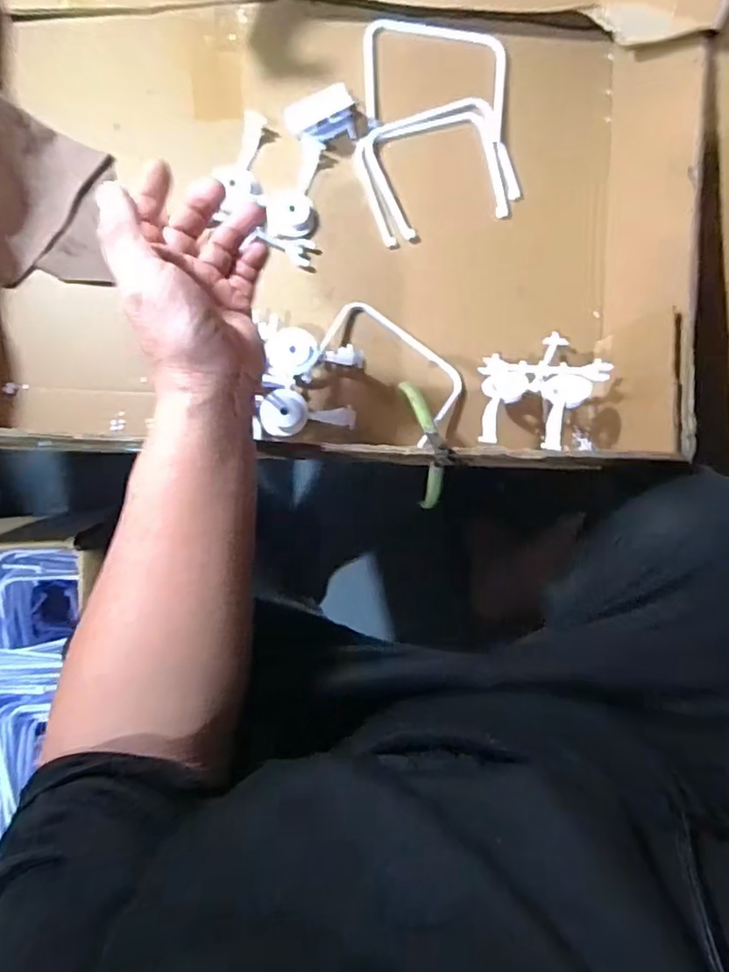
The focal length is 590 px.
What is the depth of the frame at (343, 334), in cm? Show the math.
Edge pixels: (334, 318), (457, 406)
Actual size parallel to the image plane ≈ 14.3 cm
Apparent size = √((457 - 334)² + (406 - 318)²) = 151 px
Depth = focal length × actual size / apparent size = 590 × 14.3 / 151 = 55.9 cm
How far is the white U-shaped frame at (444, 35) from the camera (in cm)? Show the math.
Edge pixels: (363, 73), (507, 73)
Actual size parallel to the image plane ≈ 13.8 cm
Apparent size = 507 - 363 = 144 px
Depth = focal length × actual size / apparent size = 590 × 13.8 / 144 = 56.5 cm
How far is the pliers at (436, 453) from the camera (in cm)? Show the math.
Edge pixels: (407, 381), (430, 509)
Actual size parallel to the image plane ≈ 10.0 cm
Apparent size = √((430 - 407)² + (509 - 381)²) = 130 px
Depth = focal length × actual size / apparent size = 590 × 10.0 / 130 = 45.4 cm
